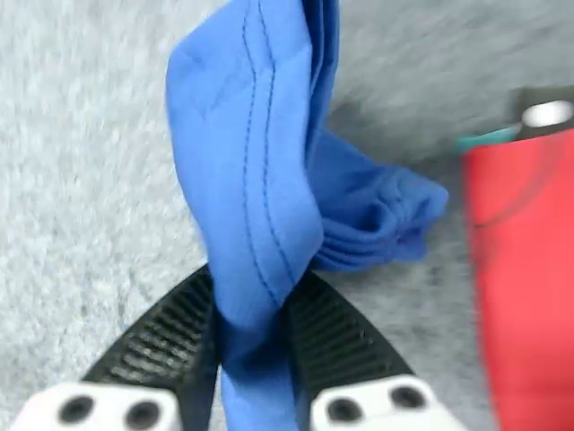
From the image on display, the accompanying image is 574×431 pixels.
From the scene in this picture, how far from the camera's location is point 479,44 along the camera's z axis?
23.0 centimetres

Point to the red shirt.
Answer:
(525,270)

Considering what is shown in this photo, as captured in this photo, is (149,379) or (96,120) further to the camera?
(96,120)

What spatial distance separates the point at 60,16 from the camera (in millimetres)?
295

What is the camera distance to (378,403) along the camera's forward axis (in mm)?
75

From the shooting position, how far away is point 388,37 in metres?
0.242

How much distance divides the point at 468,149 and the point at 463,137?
0.52 inches

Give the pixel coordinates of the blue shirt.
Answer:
[261,189]

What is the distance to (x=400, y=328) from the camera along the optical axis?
248mm

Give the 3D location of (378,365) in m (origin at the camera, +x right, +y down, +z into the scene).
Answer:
(0.021, 0.033, 0.087)

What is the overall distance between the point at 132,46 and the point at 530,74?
0.250 m

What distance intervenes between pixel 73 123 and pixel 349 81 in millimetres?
201

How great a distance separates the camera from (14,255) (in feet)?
1.063

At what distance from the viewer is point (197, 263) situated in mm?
281

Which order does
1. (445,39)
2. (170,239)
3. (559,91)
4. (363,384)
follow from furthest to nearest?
(170,239) → (445,39) → (559,91) → (363,384)

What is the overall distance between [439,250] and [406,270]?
0.022m

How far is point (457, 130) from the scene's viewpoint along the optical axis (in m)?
0.235

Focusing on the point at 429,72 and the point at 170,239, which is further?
the point at 170,239

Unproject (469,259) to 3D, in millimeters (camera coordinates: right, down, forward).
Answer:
(108, 28, 236)
